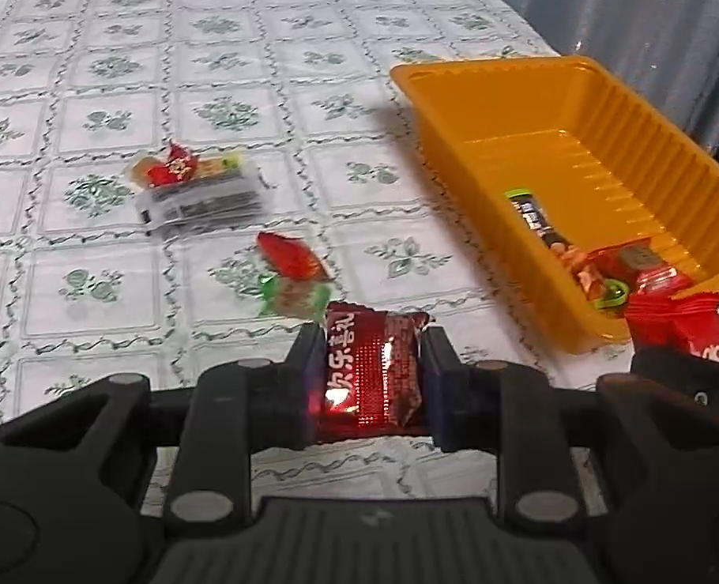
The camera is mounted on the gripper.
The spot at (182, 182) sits 0.384 m from the camera.
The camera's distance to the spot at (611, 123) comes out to 0.478 m.
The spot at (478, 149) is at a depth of 0.482 m.
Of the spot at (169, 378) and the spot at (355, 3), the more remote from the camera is the spot at (355, 3).
